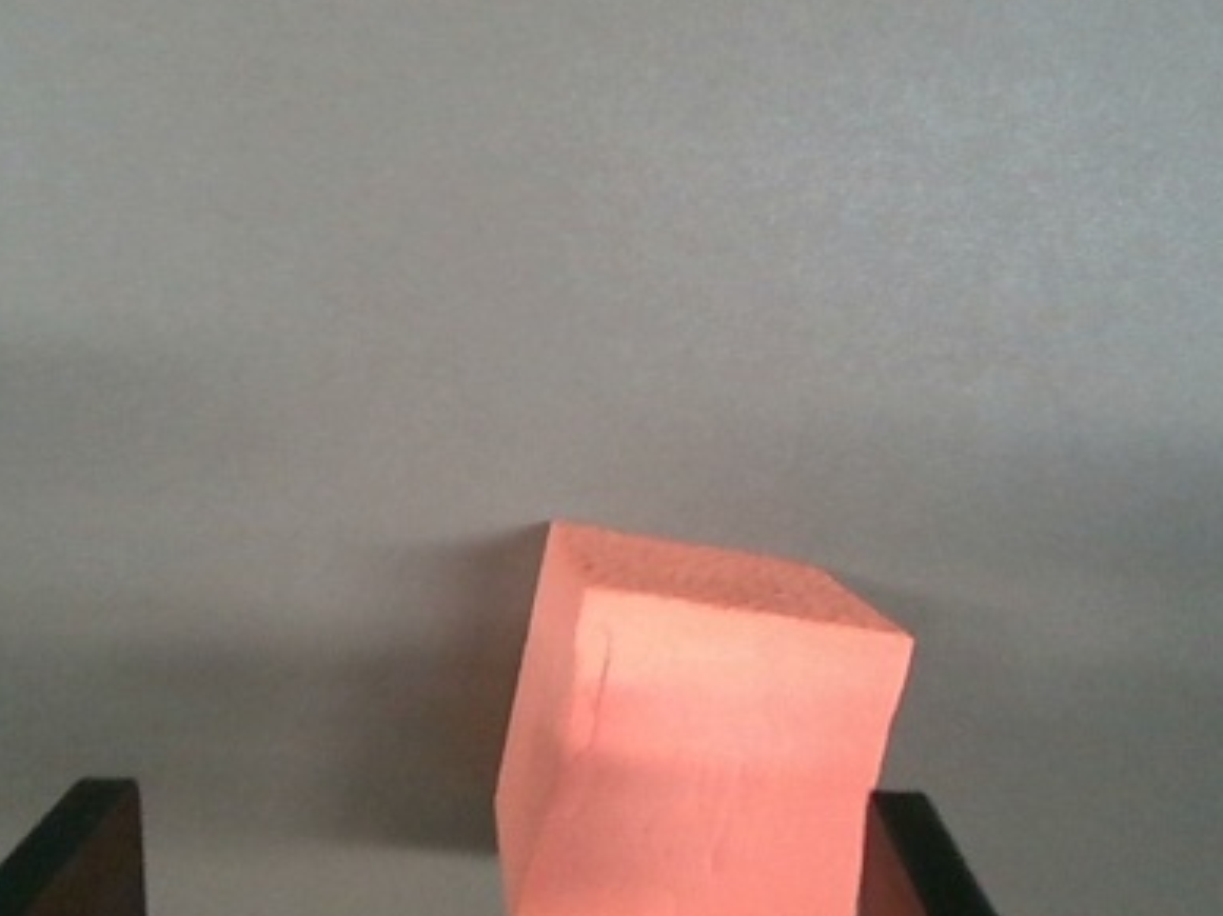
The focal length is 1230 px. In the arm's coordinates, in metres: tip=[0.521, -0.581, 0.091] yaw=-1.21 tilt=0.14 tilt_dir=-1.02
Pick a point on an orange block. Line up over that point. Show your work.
Orange block: pixel (709, 696)
Spot straight below the gripper: (473, 666)
Gap right in the picture ≈ 0.037 m
Gap up in the picture ≈ 0.010 m, ignoring height (the point only appears below the landing spot because of the viewpoint)
Picture right, in the arm's axes = (cos(yaw), sin(yaw)) = (cos(-1.21), sin(-1.21)) = (0.353, -0.936)
Picture up, in the arm's axes = (-sin(yaw), cos(yaw)) = (0.936, 0.353)
Move = gap right · picture right + gap up · picture up = 0.037 · (0.353, -0.936) + 0.010 · (0.936, 0.353) = (0.022, -0.031) m
New position = tip + move = (0.521, -0.581) + (0.022, -0.031) = (0.543, -0.612) m
Length of the move = √(0.022² + (-0.031)²) = 0.038 m
Lined up to begin with (within 0.02 m)? 0.038 ≥ 0.02, so no
